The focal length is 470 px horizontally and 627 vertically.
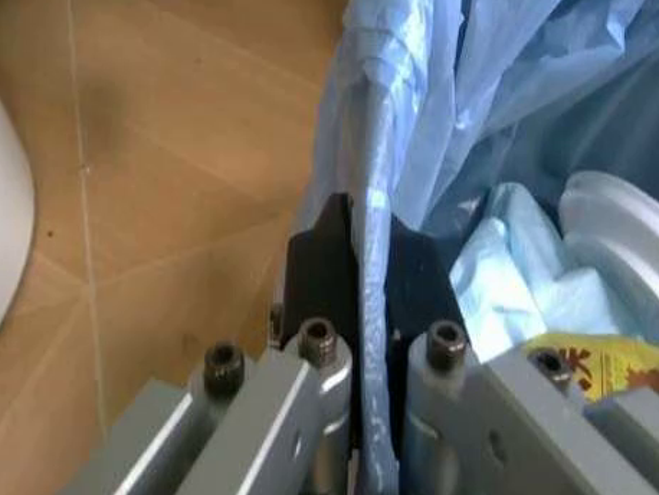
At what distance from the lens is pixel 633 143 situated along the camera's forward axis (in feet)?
0.692

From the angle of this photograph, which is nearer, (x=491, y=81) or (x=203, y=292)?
(x=491, y=81)

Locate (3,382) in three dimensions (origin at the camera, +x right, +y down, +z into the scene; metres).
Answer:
(-0.279, 0.086, 0.389)

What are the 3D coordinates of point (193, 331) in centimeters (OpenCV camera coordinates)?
(-12.5, 5.7, 42.4)

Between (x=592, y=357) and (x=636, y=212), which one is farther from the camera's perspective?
(x=636, y=212)

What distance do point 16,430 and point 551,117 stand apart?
16.76 inches

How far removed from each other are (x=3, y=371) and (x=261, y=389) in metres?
0.421

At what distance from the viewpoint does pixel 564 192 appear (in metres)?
0.222

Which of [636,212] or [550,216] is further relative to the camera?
[550,216]

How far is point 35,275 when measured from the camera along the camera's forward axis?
427 mm

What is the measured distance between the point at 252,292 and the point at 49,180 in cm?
23.3

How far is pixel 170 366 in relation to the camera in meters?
0.411

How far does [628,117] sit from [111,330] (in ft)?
1.324

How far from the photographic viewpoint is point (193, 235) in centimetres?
46.2

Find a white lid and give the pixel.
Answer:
(653, 278)

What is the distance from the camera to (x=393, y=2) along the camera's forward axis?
10.5cm

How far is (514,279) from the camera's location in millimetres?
208

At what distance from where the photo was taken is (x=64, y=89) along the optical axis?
1.687 ft

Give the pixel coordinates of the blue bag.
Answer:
(435, 91)
